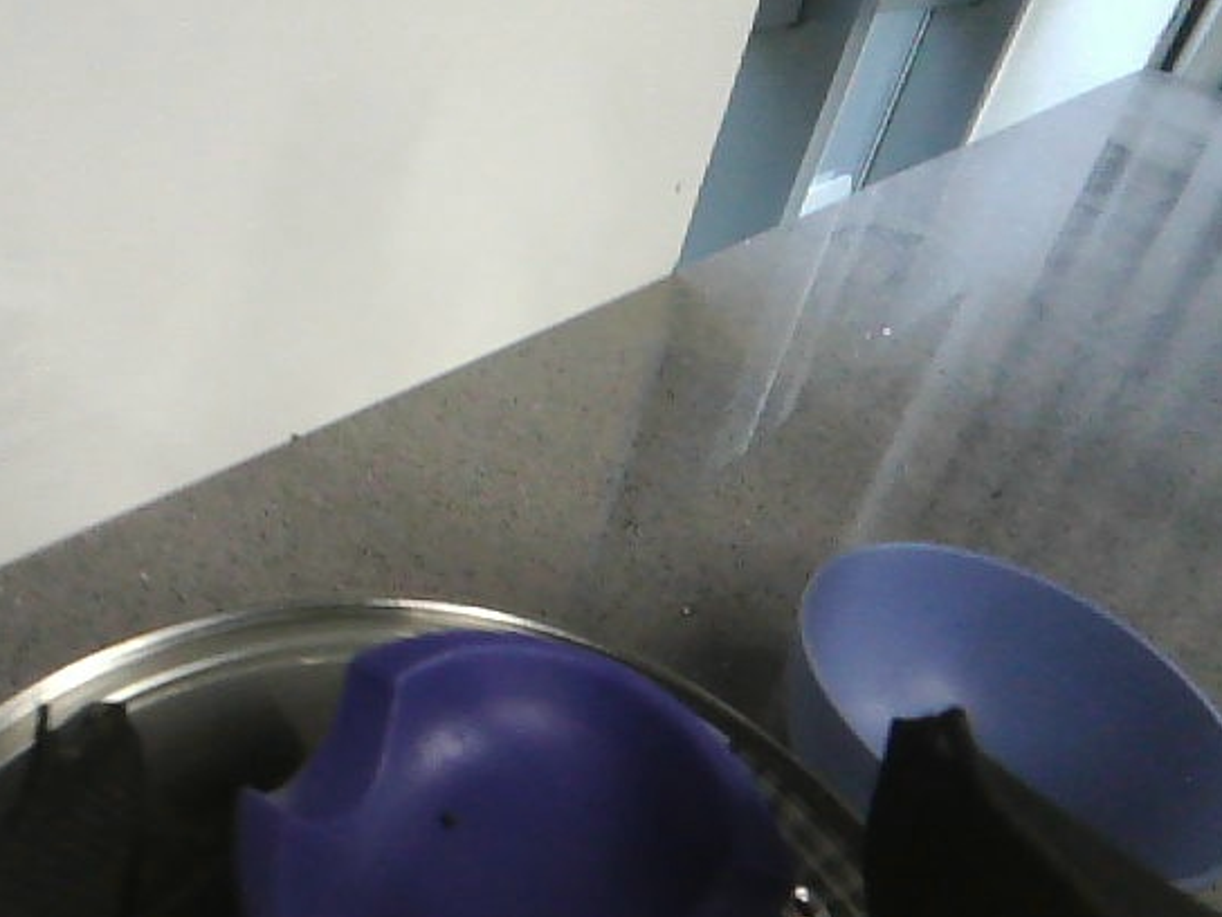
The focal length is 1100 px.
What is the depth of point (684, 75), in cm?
62.6
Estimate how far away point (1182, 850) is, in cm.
34.5
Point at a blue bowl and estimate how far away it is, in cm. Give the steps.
Location: (520, 857)
Edge pixels: (239, 846), (782, 846)
Span in the image = 782 - 239 = 543 px
Actual span ≈ 5.9 cm
Depth = focal length * actual span / span in the image = 1100 * 5.9 / 543 = 12.0 cm
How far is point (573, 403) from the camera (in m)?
0.589
